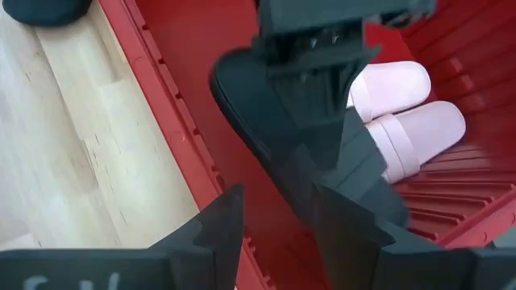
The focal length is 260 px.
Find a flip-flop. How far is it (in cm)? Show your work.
Position in the image: (391, 85)
Edge pixels: (379, 63), (395, 112)
Span in pixels = √((395 - 379)² + (112 - 63)²) = 52 px
Physical span ≈ 8.1 cm
Depth = focal length · physical span / span in pixels = 260 · 8.1 / 52 = 40.5 cm
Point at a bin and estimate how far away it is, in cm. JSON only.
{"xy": [176, 35], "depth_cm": 39.9}
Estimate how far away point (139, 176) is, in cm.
37.0
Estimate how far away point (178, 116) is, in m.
0.203
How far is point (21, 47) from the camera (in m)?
0.369
